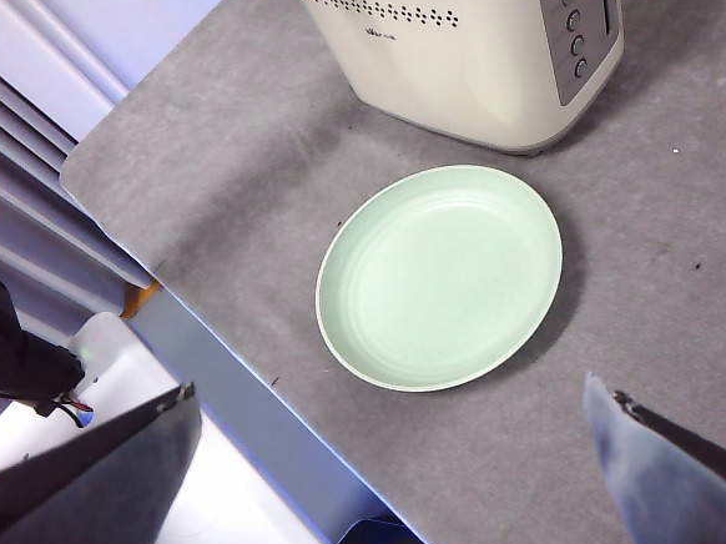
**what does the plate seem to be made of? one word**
Plastic

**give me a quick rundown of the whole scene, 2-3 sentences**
An empty round plate sits on a grey tabletop between two gripper fingers. Behind it is a cream appliance with a dark panel of buttons, which looks like a toaster. Past the table edge on the left there's a white surface and some dark equipment with wires.

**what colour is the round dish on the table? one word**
Green

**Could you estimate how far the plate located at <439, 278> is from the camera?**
approximately 45.0 centimetres

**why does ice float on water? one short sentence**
Ice is less dense than liquid water.

